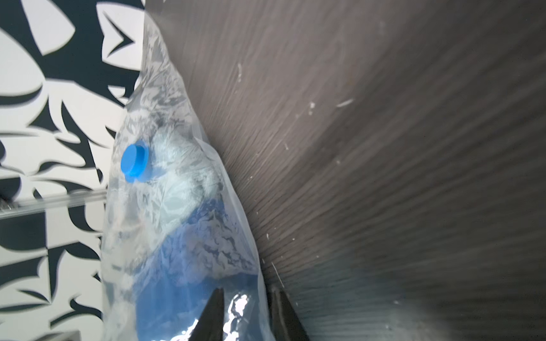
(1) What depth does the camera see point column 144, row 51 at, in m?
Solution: 0.37
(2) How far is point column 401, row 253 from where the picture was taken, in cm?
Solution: 9
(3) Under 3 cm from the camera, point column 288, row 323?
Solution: no
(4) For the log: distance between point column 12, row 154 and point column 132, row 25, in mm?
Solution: 469
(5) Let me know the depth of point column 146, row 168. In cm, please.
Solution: 22
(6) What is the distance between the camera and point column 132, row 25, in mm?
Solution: 402
